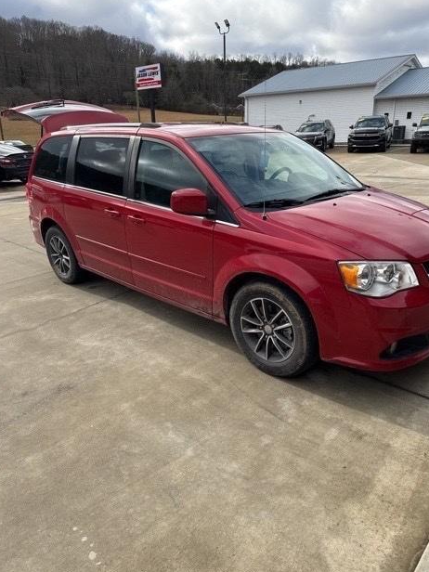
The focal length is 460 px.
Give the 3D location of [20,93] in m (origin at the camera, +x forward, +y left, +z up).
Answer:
(71.00, 29.65, 29.51)

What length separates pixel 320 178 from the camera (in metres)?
3.97

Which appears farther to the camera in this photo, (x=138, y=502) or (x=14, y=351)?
(x=14, y=351)

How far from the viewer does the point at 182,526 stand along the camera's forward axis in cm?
214

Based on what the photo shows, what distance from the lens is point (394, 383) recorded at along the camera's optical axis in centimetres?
321

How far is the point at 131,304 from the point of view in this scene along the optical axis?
486 cm

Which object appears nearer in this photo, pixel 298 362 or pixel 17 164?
pixel 298 362

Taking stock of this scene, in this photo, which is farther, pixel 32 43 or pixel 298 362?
pixel 32 43

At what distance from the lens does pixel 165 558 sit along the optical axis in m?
1.99

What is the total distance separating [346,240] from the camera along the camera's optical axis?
2881 millimetres

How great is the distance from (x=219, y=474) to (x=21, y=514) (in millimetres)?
989

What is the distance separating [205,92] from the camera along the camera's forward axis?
7000 centimetres

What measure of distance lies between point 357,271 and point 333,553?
1489 millimetres

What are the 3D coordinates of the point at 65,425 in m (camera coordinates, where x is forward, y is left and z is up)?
(2.93, 0.94, -0.88)

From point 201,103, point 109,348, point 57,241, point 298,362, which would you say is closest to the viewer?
point 298,362

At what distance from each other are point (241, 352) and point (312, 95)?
128 ft

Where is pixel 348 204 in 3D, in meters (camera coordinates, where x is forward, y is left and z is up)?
(3.44, -1.00, 0.60)

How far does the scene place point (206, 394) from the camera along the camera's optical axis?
3184 mm

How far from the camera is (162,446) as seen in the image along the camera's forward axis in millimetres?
2691

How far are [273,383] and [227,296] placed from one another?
725 mm

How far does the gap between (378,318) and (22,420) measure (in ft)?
7.62

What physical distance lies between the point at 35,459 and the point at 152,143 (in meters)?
2.60

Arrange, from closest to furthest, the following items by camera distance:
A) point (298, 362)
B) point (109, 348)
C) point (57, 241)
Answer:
point (298, 362) < point (109, 348) < point (57, 241)
